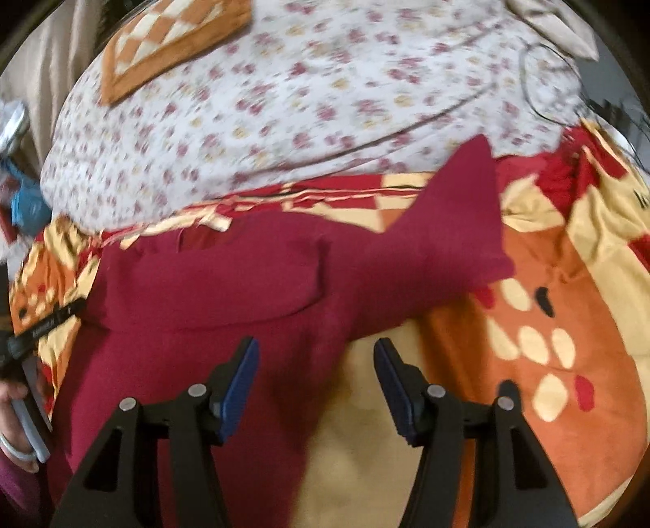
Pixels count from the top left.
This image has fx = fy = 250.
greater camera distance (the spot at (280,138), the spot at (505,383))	spot at (280,138)
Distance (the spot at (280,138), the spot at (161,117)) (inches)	10.8
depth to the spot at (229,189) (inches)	15.1
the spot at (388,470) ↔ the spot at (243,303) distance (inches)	6.8
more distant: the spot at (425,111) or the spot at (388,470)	spot at (425,111)
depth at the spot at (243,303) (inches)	8.4
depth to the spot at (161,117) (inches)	13.7
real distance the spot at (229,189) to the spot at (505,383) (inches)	17.2
